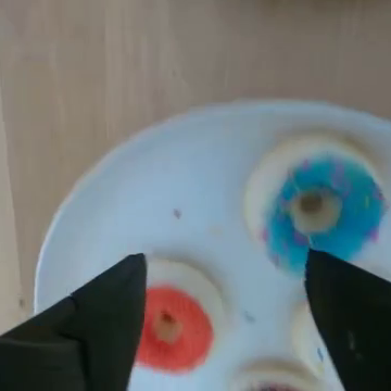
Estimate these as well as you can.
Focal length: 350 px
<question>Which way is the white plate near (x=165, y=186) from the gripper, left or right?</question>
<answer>left</answer>
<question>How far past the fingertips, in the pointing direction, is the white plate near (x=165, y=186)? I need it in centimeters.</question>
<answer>4.4</answer>
